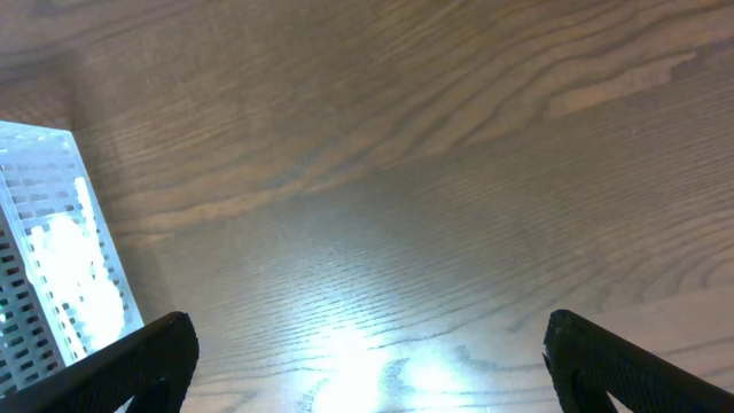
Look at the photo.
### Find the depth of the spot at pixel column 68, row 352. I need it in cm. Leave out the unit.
29.9

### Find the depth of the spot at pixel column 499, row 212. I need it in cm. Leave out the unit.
33.0

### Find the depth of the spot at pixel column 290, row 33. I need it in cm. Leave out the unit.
33.1

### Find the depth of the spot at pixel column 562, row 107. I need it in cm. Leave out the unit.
31.2

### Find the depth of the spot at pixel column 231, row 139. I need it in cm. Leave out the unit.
35.1

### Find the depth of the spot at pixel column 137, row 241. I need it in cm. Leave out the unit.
37.8

